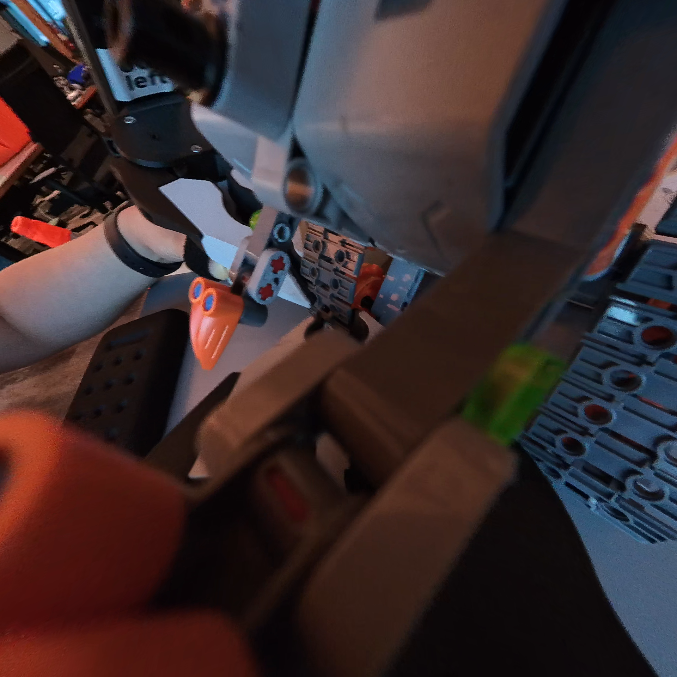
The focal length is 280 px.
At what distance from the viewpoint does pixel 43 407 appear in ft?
5.364

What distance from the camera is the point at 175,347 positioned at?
0.240 meters

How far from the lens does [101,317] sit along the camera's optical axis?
0.302 metres

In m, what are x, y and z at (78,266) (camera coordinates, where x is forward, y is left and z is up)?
(0.269, 0.246, 0.068)

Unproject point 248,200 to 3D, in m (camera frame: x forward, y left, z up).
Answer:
(0.171, 0.054, 0.083)

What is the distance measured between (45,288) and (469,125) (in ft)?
1.268

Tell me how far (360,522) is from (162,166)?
200 millimetres

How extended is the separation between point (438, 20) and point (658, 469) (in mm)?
107

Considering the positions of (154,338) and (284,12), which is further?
(154,338)

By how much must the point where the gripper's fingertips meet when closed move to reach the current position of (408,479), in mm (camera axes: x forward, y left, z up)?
(-111, -12, -34)

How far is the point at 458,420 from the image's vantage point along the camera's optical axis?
4.4 cm

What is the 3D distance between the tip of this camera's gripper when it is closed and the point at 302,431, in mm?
108

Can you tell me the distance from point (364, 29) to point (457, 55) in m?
0.012

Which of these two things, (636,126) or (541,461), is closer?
(636,126)

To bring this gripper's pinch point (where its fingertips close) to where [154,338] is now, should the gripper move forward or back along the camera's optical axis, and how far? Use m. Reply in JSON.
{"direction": "forward", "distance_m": 0.082}

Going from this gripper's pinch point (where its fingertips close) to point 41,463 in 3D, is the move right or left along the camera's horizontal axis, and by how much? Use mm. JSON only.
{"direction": "left", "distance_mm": 29}

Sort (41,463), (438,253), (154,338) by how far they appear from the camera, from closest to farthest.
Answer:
(41,463) → (438,253) → (154,338)

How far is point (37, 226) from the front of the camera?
81.1cm

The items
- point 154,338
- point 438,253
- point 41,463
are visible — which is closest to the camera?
point 41,463

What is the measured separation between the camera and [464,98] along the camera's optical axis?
0.027m

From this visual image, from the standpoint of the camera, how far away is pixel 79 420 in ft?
0.722

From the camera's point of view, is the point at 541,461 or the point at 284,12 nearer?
the point at 284,12

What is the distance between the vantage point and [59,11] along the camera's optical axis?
152.53 inches

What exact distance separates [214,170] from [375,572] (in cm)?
21.2

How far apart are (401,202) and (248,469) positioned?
50mm

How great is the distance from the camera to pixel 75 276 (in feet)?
0.890

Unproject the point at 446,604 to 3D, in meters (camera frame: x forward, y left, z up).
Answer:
(0.042, -0.016, -0.039)
